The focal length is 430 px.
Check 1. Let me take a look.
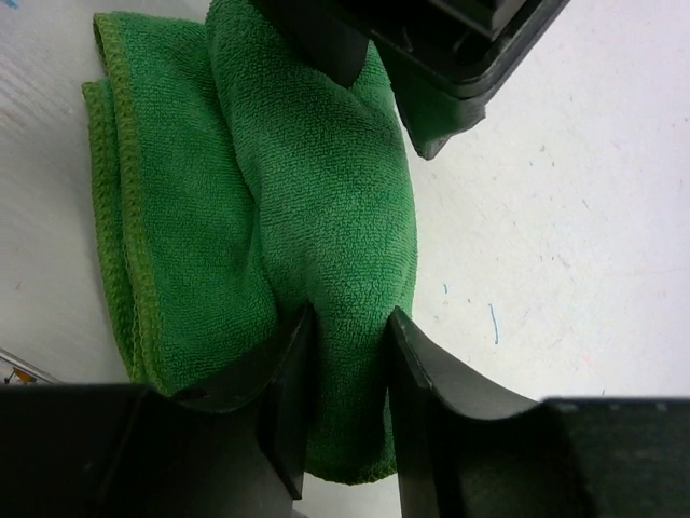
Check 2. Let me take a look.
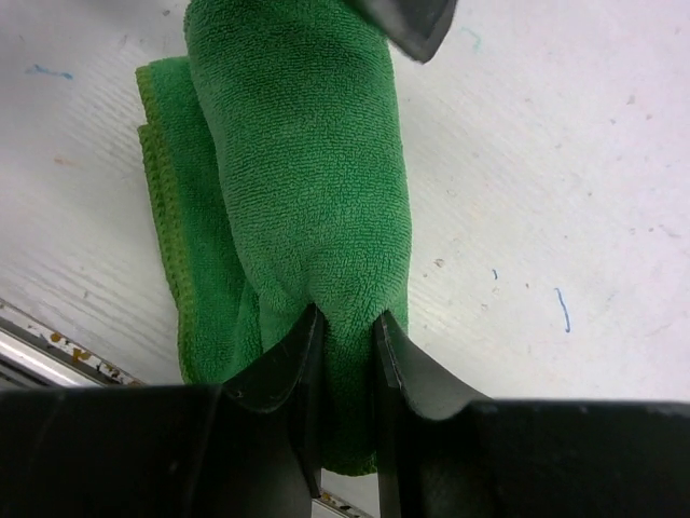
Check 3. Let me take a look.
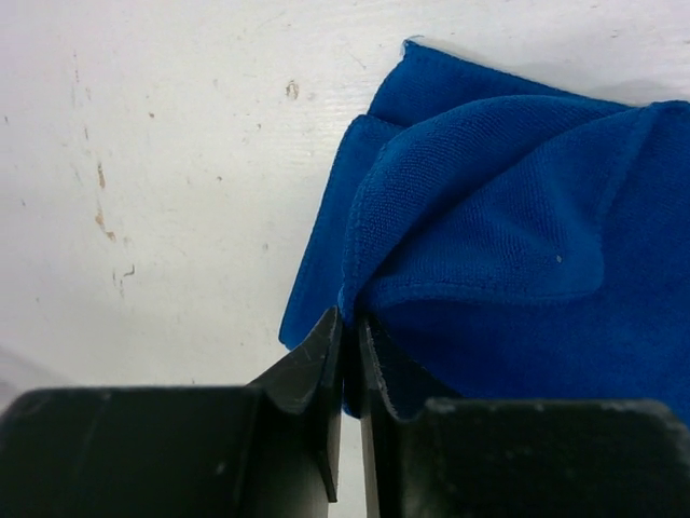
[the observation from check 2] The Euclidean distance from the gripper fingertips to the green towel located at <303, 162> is 5 centimeters.
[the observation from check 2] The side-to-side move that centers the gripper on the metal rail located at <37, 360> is 12 centimeters to the left.
